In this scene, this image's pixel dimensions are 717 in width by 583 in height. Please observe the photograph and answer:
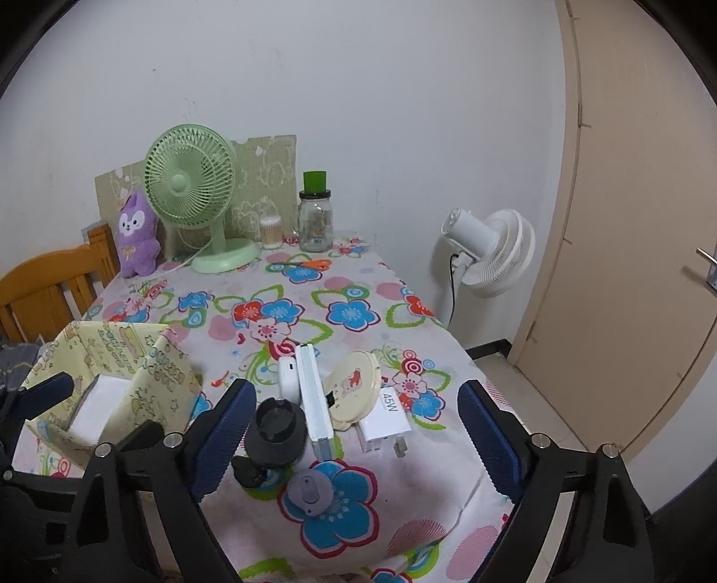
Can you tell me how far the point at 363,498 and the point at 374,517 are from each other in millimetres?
20

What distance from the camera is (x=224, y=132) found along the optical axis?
0.528 metres

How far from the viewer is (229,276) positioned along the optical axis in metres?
0.527

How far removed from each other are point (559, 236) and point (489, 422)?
121.1cm

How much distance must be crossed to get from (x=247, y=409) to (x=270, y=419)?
14.0 centimetres

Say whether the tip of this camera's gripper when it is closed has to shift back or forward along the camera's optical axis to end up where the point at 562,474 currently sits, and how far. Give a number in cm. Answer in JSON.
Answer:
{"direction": "back", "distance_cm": 8.1}

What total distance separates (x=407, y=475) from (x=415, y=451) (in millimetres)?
27

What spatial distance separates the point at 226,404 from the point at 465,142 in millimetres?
920

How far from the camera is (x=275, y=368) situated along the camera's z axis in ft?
1.051

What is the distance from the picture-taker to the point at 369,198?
2.429 ft

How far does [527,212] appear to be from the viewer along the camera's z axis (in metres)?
0.917

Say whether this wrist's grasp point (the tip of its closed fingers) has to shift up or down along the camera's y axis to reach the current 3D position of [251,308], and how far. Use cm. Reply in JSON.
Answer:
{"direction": "up", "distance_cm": 3.5}

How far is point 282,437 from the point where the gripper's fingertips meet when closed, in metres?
0.126

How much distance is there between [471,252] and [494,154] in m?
0.391

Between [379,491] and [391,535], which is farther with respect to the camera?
[379,491]

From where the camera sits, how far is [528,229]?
2.076 ft

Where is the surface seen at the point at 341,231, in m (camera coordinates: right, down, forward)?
(-0.042, -0.215, 0.767)

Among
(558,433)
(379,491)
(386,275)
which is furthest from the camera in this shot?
(558,433)

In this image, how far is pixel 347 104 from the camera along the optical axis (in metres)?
0.576

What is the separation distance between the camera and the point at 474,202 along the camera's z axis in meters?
0.836

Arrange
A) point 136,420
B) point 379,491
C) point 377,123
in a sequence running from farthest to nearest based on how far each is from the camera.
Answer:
point 377,123
point 379,491
point 136,420

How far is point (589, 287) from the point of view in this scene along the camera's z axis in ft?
2.616

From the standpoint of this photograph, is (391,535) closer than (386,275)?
Yes

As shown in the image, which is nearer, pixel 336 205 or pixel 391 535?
pixel 391 535

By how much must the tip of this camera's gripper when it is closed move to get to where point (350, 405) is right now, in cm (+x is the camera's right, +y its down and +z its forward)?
(-0.6, 5.4, 11.5)

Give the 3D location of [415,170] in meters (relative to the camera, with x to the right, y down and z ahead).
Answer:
(0.175, -0.402, 0.727)

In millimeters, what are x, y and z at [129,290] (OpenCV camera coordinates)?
(-517, -37, 472)
